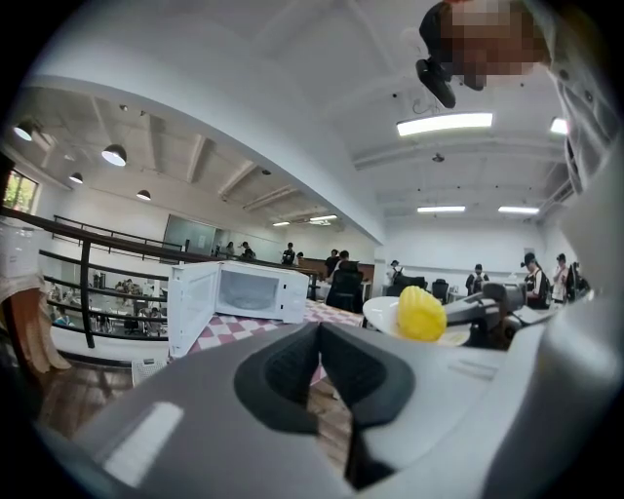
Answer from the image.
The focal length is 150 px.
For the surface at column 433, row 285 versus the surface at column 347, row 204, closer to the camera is the surface at column 347, row 204.
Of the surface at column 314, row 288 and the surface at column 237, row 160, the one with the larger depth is the surface at column 237, row 160.
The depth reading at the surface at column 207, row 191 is 4.59m.
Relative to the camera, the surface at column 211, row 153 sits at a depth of 3.01m.
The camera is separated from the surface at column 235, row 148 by 1.27m.
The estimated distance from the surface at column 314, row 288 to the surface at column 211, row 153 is 4.23m.
